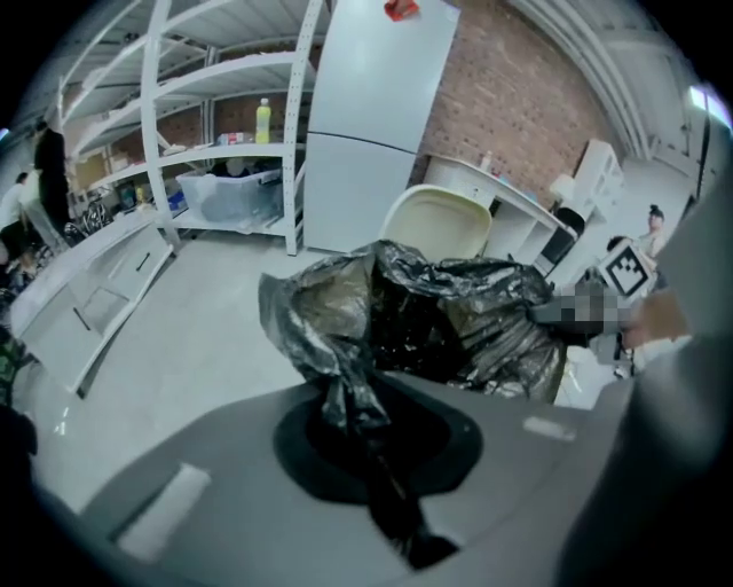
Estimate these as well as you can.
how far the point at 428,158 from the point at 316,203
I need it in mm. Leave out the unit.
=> 1042
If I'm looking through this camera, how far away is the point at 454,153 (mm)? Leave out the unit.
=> 1149
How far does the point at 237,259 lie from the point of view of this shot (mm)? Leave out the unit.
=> 929
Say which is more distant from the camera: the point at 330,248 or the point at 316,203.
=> point at 330,248
